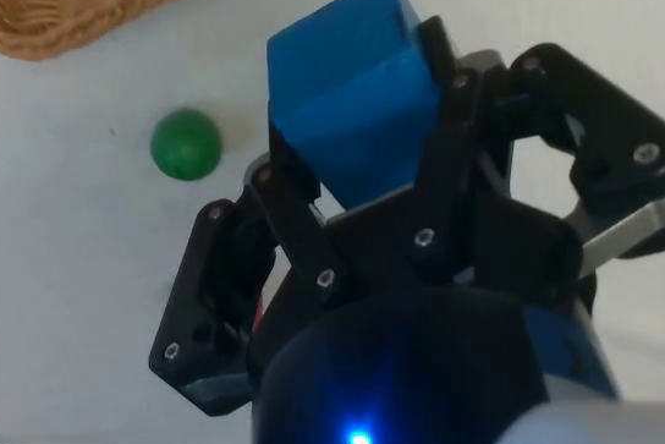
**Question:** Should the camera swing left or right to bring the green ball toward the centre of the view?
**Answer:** left

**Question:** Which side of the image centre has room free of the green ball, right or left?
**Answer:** right

